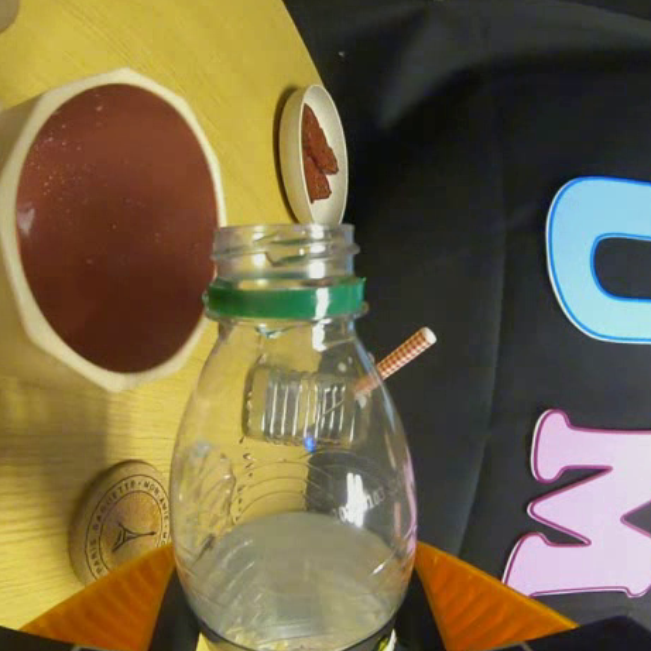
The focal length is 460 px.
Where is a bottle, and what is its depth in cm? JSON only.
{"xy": [294, 461], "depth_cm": 8.5}
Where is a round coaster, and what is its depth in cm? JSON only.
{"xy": [119, 520], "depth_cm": 21.8}
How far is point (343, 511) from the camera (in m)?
0.087
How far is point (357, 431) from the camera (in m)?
0.088
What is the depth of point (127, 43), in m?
0.215
